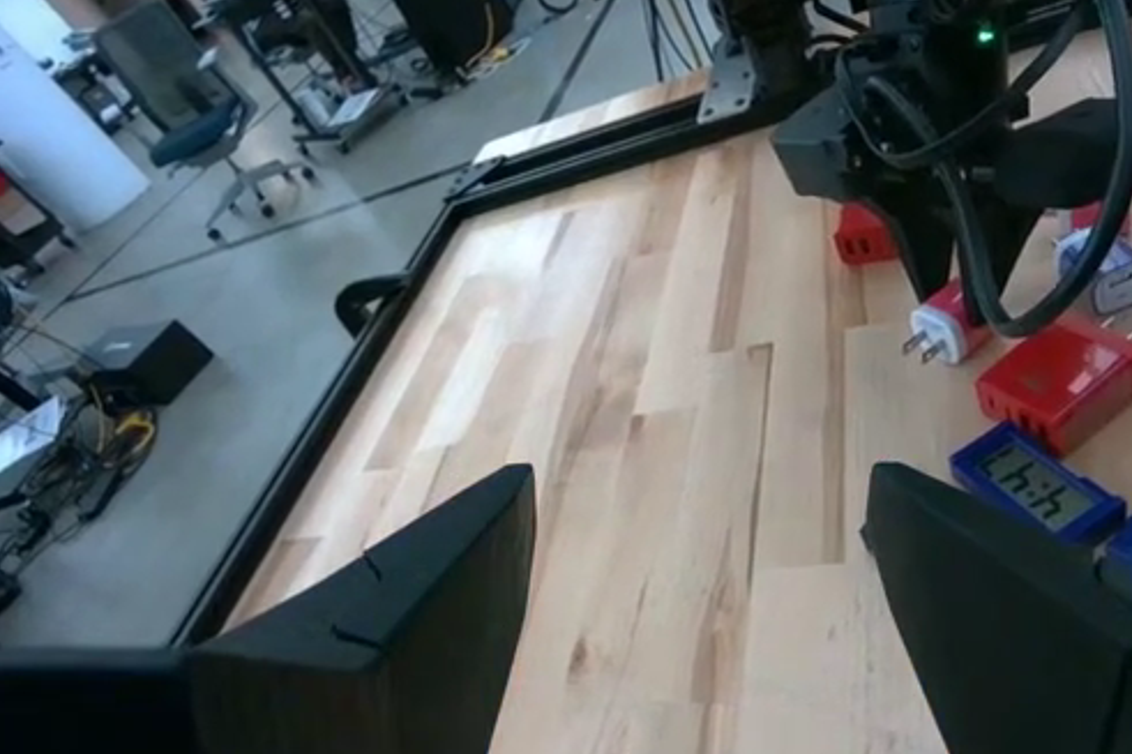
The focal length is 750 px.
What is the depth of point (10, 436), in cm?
303.5
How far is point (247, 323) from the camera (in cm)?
334.3
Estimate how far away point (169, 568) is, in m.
2.23
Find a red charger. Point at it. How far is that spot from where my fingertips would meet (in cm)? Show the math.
Where the fingertips would meet: pixel (707, 490), depth ≈ 11.0 cm
Red charger: pixel (1070, 377), depth ≈ 32.4 cm
Forward = object depth − fingertip depth = 32.4 − 11.0 = 21.4 cm
Right of the fingertips ≈ 17.9 cm
Down from the fingertips ≈ -1.2 cm
Distance = √(forward² + right² + down²) = √(21.4² + 17.9² + (-1.2)²) = 27.9 cm
